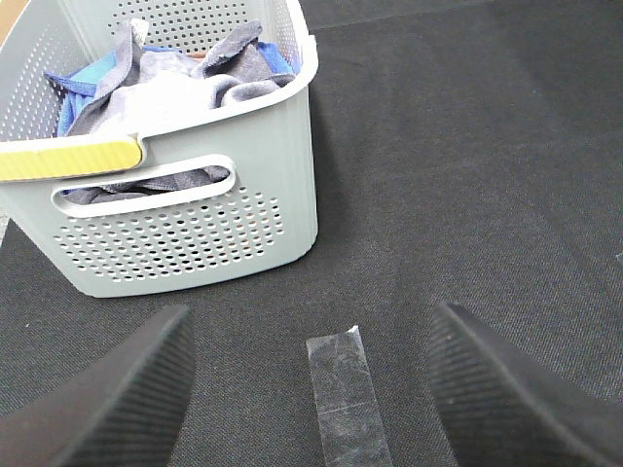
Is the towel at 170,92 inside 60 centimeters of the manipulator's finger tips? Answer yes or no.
Yes.

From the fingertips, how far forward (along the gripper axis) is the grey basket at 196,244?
Approx. 9.6 inches.

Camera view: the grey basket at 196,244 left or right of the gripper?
Left.

